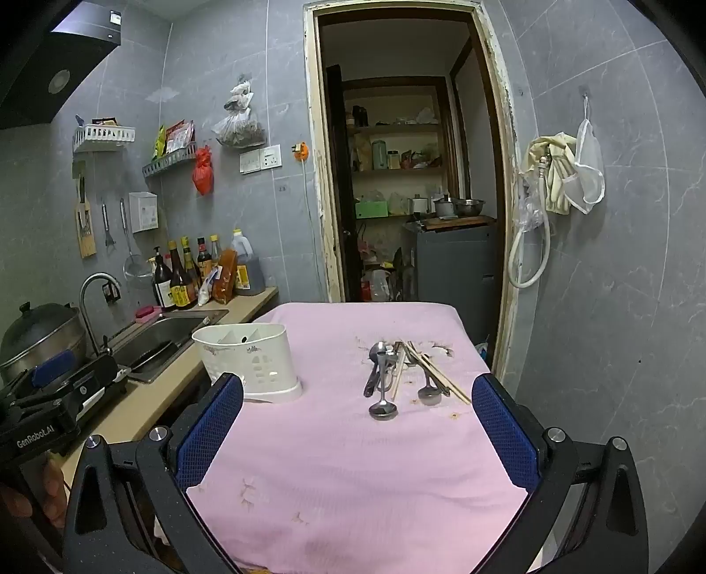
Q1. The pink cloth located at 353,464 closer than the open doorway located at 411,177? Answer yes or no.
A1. yes

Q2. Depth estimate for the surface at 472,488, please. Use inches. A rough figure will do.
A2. 9 in

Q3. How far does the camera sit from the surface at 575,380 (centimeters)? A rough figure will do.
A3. 63 cm

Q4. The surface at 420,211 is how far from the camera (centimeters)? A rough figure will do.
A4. 203 cm

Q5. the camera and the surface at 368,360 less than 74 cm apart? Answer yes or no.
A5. yes

